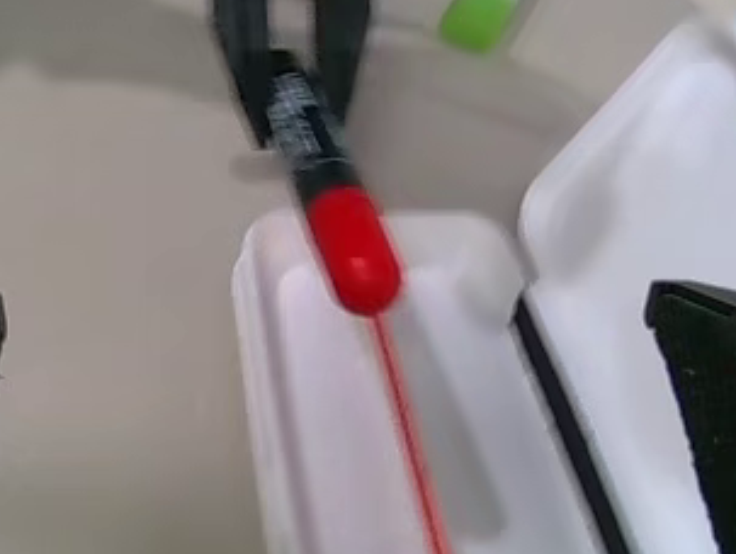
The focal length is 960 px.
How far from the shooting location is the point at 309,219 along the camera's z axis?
251 mm

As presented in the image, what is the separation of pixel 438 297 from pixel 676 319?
0.742 feet

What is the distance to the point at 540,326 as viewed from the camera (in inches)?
11.77

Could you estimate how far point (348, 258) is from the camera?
240mm

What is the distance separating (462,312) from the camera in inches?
12.84

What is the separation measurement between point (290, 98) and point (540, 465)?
13.1 centimetres

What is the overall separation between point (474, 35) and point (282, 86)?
0.574ft

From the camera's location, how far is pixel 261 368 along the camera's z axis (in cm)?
28.4

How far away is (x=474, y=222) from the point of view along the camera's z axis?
0.340 metres

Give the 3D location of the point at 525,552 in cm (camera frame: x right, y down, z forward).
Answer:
(4.2, 7.5, 26.8)

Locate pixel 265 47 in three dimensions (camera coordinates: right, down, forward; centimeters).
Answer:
(-3.2, -7.0, 29.1)

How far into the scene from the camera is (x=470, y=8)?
442 mm

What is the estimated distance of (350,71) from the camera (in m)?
0.303

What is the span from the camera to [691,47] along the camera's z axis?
0.265 meters

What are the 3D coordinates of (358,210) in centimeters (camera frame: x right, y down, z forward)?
(-0.3, -1.7, 24.9)
